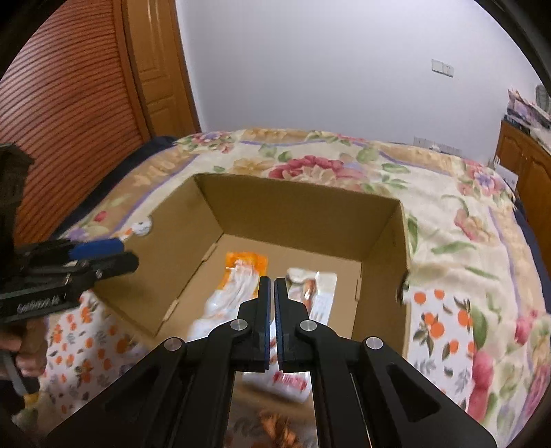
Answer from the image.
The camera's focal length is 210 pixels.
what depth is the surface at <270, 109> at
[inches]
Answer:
~57.7in
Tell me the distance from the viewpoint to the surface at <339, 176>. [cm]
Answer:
~55.7cm
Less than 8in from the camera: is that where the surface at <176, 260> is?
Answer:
no
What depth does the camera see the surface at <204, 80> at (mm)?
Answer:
~1417mm
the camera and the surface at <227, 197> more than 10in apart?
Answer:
yes
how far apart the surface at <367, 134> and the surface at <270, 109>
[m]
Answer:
~0.763m
